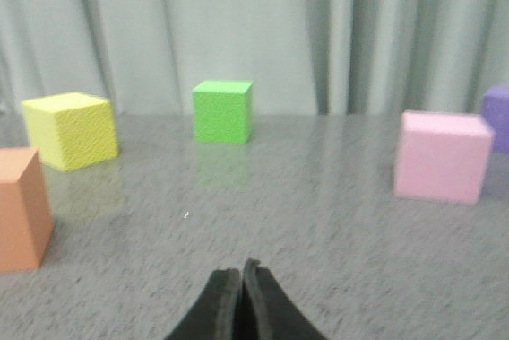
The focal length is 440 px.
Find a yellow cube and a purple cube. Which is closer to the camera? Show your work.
Yellow cube: pixel (70, 131), depth ≈ 42.0 cm
Purple cube: pixel (506, 117), depth ≈ 46.6 cm
Depths: 42.0 < 46.6
Answer: yellow cube
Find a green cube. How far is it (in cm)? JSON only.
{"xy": [223, 110], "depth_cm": 49.3}
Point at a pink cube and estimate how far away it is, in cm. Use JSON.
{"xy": [443, 155], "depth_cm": 35.2}
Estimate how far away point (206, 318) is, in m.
0.090
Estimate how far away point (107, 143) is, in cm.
45.5
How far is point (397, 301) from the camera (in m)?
0.249
